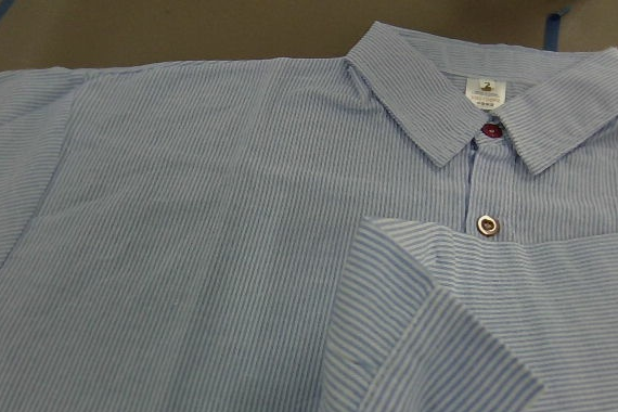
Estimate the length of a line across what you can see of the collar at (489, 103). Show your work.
Physical size ≈ 15.2 cm
Endpoints: (372, 90), (614, 117)
Size in the image = √((614 - 372)² + (117 - 90)²) = 244 px
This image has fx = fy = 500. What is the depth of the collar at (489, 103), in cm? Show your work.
Distance from the camera = focal length · physical size / size in the image = 500 · 15.2 / 244 = 31.1 cm
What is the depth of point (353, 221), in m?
0.285
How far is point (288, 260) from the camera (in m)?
0.274
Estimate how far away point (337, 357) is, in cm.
17.5
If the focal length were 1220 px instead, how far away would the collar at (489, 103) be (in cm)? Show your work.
Distance from the camera = focal length · physical size / size in the image = 1220 · 15.2 / 244 = 76.0 cm
